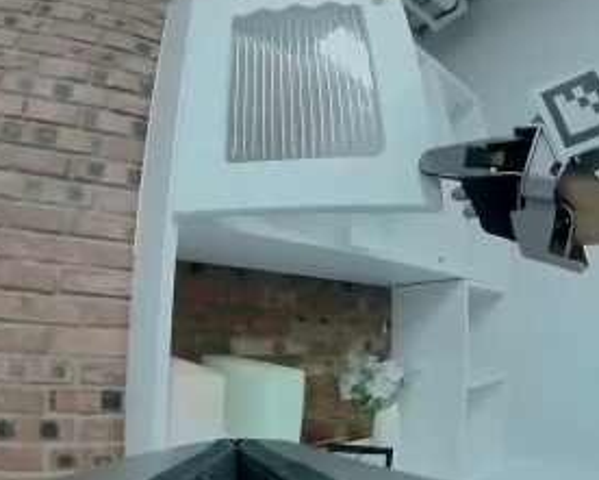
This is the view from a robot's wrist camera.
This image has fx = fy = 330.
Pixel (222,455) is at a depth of 9 cm.
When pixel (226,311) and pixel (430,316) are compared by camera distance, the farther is pixel (430,316).
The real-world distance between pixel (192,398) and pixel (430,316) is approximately 68 cm.
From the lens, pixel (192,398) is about 33 cm away.
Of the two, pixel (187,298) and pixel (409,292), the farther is pixel (409,292).
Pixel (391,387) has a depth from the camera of 73 cm.
